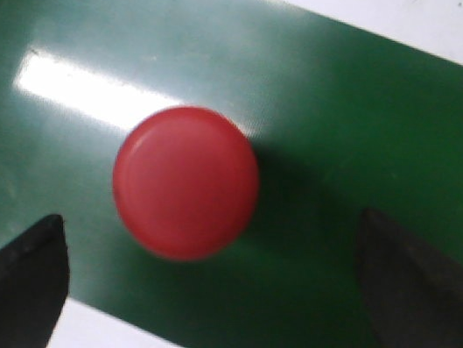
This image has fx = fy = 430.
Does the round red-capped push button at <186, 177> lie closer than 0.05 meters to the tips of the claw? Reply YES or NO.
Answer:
YES.
